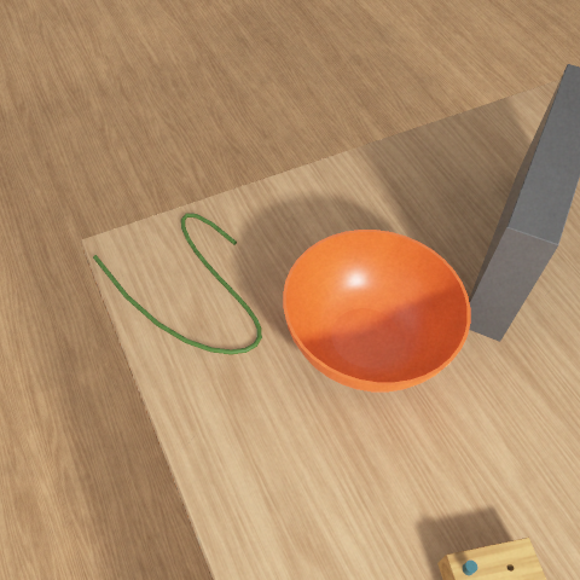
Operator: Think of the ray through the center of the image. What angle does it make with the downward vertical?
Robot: About 35 degrees.
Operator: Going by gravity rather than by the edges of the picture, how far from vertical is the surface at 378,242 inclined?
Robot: About 13 degrees.
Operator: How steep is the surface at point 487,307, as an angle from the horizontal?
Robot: About 90 degrees.
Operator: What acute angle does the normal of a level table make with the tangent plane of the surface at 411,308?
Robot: About 49 degrees.
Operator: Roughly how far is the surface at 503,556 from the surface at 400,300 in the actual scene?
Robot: About 260 mm.
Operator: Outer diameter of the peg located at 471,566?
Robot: About 9 mm.
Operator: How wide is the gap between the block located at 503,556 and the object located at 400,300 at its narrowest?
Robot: About 137 mm.
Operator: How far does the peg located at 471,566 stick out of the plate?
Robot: About 11 mm.
